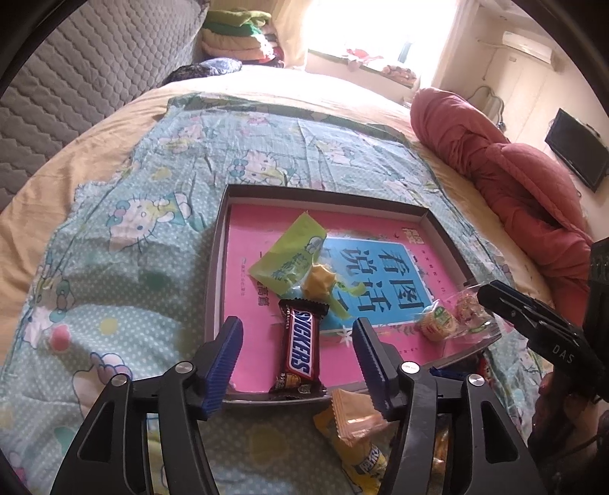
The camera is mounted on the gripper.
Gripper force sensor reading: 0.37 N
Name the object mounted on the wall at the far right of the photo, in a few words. A black flat-screen TV
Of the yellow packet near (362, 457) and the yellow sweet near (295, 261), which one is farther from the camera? The yellow sweet
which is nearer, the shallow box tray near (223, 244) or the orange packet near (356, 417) The orange packet
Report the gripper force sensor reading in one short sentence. The gripper force sensor reads 0.37 N.
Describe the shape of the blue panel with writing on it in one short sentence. The blue panel is rectangular.
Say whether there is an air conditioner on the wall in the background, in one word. Yes
